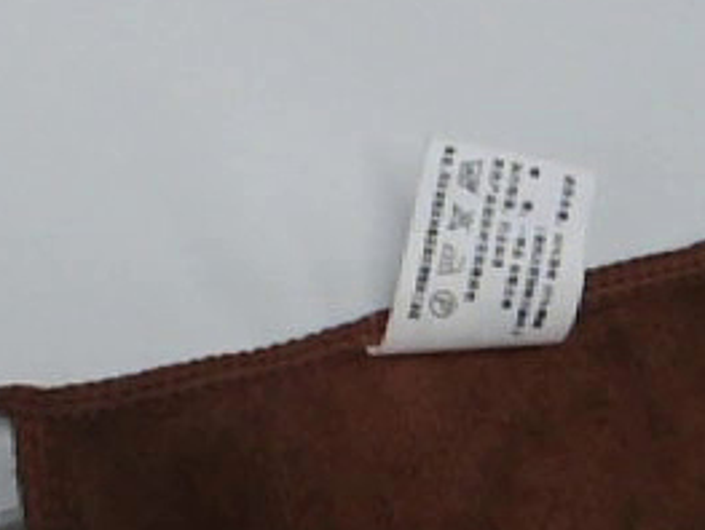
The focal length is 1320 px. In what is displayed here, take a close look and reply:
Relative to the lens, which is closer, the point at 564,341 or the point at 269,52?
the point at 564,341

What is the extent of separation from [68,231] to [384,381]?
0.054 m

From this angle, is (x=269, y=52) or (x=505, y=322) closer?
(x=505, y=322)

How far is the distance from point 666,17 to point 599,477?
3.87 inches

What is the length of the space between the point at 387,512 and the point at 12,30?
0.352 ft

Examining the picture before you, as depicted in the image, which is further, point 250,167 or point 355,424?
point 250,167

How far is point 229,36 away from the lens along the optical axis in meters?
0.230

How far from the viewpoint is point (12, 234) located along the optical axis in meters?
0.200

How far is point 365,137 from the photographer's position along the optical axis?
0.722 ft

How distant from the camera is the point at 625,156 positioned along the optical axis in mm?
223

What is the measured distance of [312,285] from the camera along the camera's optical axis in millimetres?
201

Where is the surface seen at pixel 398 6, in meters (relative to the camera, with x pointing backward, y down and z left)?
(-0.240, -0.046, -0.008)

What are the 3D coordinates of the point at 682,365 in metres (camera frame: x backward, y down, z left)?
(-0.199, 0.015, -0.049)

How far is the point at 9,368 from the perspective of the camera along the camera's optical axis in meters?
0.185

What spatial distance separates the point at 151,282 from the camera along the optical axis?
0.648 ft

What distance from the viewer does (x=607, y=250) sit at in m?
0.211

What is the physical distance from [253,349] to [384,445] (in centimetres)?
2.4

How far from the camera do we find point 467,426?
188 millimetres

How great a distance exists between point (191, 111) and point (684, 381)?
0.090 metres

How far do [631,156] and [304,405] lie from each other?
0.246ft

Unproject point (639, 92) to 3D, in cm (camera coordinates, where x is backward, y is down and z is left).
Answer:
(-23.3, -3.0, -4.9)
